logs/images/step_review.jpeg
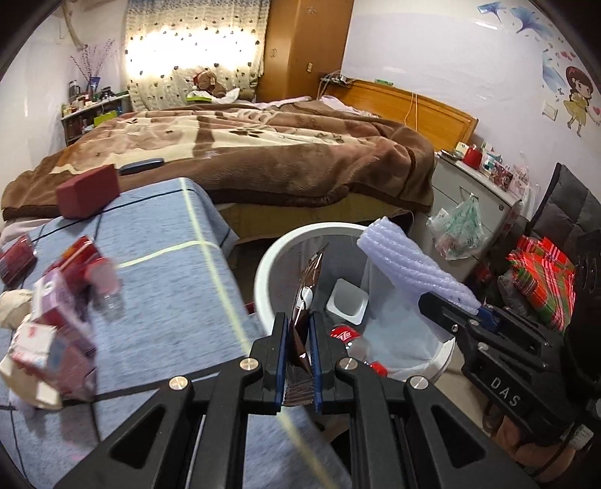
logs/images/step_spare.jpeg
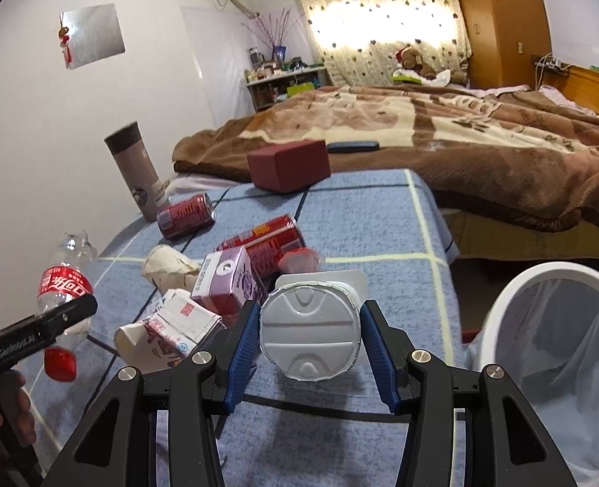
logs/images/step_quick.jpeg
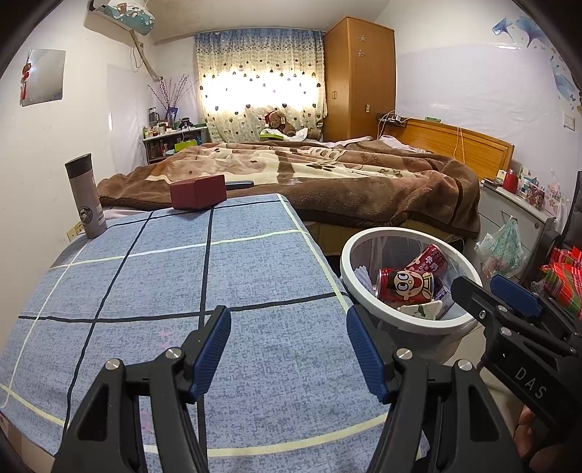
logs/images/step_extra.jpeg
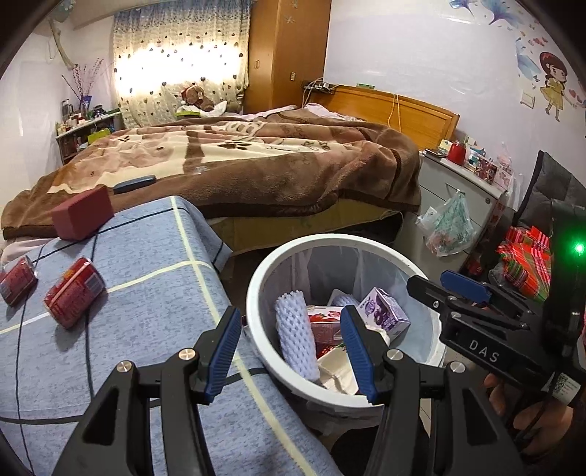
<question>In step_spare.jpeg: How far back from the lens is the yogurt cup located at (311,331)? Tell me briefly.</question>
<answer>Depth: 4.1 inches.</answer>
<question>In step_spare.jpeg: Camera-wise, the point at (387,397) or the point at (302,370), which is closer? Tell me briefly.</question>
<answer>The point at (387,397), it seems.</answer>
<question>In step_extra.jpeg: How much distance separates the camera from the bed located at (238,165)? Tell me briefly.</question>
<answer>Estimated at 23.8 inches.</answer>
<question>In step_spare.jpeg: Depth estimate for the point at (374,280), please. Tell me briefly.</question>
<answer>About 9.0 inches from the camera.</answer>
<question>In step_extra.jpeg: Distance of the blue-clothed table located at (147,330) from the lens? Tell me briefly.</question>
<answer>7.2 inches.</answer>
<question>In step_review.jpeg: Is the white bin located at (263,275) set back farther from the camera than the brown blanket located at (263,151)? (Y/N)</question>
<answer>N</answer>
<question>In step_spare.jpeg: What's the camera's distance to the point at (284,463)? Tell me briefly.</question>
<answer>Roughly 4.8 inches from the viewpoint.</answer>
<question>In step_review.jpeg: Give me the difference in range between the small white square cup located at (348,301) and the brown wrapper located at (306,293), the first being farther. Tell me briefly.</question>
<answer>By about 9.3 inches.</answer>
